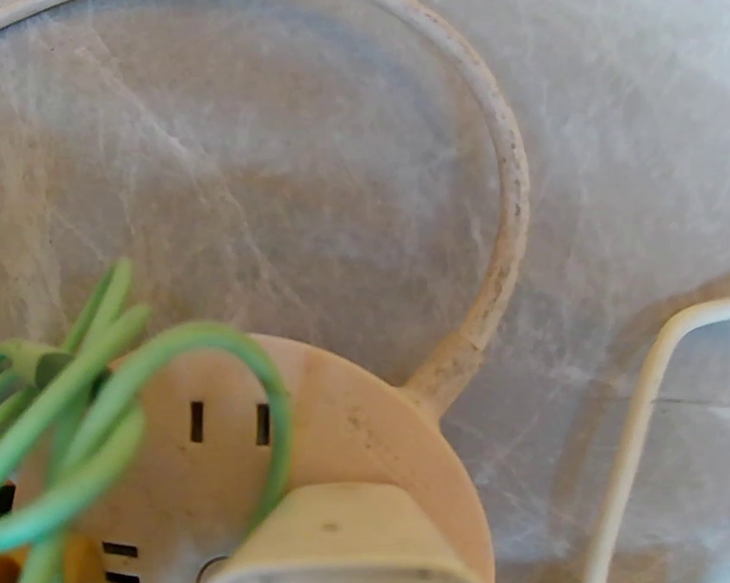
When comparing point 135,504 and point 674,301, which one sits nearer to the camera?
point 135,504

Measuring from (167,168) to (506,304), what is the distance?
3.74 inches

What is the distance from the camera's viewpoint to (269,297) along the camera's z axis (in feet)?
0.463

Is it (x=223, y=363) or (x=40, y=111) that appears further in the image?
(x=40, y=111)

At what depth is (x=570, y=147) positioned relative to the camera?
0.159m

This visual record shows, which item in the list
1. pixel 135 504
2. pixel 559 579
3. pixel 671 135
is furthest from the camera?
pixel 671 135

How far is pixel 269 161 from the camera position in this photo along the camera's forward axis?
0.147m

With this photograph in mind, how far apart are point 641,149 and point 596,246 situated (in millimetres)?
40

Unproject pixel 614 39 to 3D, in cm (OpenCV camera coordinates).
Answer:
(8.7, -8.7, 17.0)

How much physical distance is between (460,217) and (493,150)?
0.023 metres

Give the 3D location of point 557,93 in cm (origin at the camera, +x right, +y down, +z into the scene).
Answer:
(5.9, -6.0, 16.2)

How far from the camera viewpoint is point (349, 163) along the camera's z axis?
0.490 ft

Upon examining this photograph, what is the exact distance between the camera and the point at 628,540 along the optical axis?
0.470ft

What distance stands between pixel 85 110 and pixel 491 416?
0.454 ft

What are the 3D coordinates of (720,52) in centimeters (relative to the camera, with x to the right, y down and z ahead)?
(14.2, -9.5, 17.9)

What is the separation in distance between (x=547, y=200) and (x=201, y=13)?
0.115 meters

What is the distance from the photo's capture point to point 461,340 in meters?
0.140

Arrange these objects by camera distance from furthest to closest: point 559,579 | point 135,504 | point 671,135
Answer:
1. point 671,135
2. point 559,579
3. point 135,504

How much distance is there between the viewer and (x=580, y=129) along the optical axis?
161mm

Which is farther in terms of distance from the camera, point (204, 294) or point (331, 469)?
point (204, 294)

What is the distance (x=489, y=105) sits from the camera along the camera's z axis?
15.7 cm

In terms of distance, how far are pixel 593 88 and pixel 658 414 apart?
102 millimetres

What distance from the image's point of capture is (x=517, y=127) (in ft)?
0.516
